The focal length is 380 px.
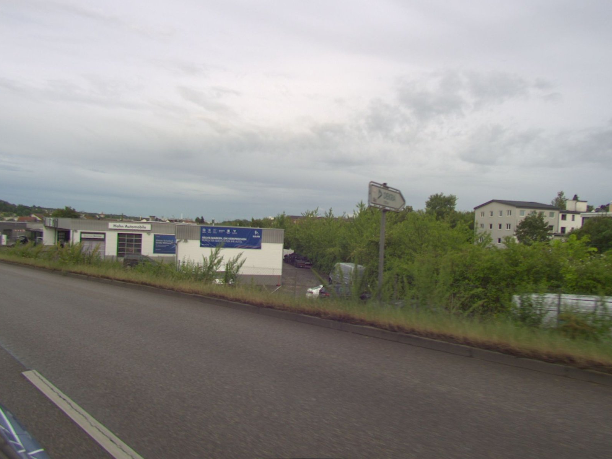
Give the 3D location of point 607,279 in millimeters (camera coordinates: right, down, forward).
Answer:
(11113, 1771, 13987)

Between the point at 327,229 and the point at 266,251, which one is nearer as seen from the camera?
the point at 266,251

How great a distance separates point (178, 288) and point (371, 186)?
573 cm

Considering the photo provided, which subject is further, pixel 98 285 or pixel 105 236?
pixel 105 236

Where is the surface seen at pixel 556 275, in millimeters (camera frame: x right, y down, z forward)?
(10324, 1861, 15693)

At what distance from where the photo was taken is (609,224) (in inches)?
1964

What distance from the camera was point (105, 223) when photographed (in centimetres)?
5108

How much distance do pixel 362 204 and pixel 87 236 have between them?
36.2m

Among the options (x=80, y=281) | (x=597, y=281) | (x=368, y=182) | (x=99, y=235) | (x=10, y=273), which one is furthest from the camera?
(x=99, y=235)

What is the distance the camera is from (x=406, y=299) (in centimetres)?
2601

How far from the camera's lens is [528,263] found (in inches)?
664

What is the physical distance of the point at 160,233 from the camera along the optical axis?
52630mm

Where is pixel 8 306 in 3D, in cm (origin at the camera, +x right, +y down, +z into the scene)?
(-659, 165, 850)

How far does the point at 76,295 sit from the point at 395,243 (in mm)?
24569

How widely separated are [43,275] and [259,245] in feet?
77.5

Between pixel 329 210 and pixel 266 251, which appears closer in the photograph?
pixel 266 251

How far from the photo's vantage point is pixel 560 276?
51.8 feet

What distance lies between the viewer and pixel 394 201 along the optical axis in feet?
24.3

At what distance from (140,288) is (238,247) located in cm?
2728

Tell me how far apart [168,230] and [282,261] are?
21.7 metres

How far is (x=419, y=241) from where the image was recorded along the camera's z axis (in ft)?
107

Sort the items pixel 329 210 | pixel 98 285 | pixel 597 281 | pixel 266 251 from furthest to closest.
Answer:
pixel 329 210
pixel 266 251
pixel 597 281
pixel 98 285

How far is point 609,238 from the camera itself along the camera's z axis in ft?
160
